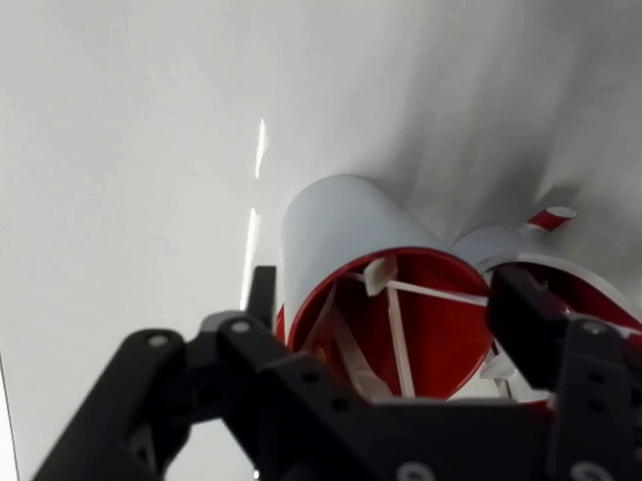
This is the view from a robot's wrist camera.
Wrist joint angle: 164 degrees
Input: Tell me the distance between the camera and the mug at (338, 216). A rough figure will do.
Output: It's roughly 22 centimeters from the lens.
Input: Please give distance of point (515, 21) from the mug at (338, 216). A rough figure will do.
Output: I'd say 15 centimeters.
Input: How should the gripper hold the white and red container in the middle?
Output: Grip it gently and keep it steady.
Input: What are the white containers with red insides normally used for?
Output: They look like mugs, which are normally used for drinking hot drinks such as tea or coffee.
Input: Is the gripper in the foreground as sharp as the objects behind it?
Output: No, the dark gripper looks blurrier than the objects behind it.
Input: Guess how far point (344, 422) is from the lens. A rough figure will do.
Output: Somewhere near 8 centimeters.
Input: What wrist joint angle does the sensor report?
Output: 164 degrees
